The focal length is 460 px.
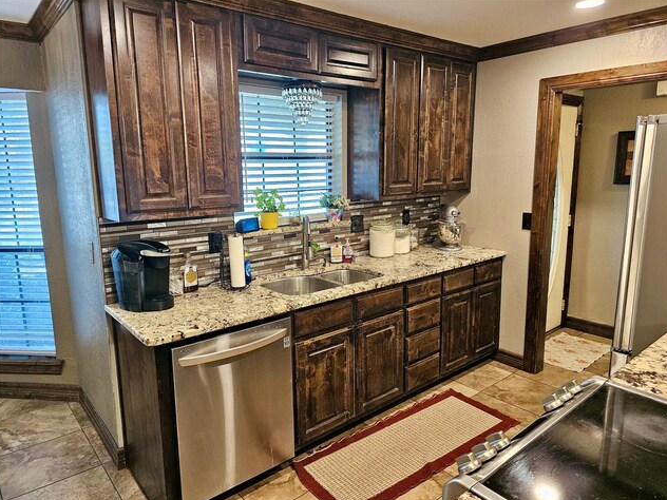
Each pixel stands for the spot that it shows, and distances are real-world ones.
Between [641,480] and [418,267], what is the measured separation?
7.13 feet

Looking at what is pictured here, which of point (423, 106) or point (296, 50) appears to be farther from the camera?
point (423, 106)

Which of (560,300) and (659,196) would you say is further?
(560,300)

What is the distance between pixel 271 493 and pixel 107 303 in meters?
1.28

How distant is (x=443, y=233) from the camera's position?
372 centimetres

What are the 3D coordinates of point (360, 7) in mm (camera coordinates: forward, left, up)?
(2631, -153, 1375)

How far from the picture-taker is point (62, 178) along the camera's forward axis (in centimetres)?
285

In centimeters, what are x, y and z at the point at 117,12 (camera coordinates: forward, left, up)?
(203, 95, 104)

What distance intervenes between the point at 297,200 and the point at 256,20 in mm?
1219

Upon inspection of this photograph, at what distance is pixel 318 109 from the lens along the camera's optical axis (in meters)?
3.31

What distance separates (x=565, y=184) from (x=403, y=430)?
2.79 metres

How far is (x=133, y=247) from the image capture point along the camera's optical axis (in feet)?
7.29

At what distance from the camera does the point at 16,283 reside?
10.8ft

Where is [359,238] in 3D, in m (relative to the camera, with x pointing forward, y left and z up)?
(3.54, -0.20, 0.08)

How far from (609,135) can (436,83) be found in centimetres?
183

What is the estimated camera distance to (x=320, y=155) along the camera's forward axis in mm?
3406

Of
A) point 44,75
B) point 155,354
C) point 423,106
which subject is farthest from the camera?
point 423,106

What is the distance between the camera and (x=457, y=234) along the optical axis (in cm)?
370

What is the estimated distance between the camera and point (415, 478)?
2405 millimetres

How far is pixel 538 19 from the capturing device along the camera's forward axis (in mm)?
2898

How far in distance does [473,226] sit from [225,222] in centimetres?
215

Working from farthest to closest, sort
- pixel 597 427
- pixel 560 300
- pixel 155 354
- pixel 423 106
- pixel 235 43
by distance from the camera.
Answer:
pixel 560 300
pixel 423 106
pixel 235 43
pixel 155 354
pixel 597 427

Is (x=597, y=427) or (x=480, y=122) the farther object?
(x=480, y=122)
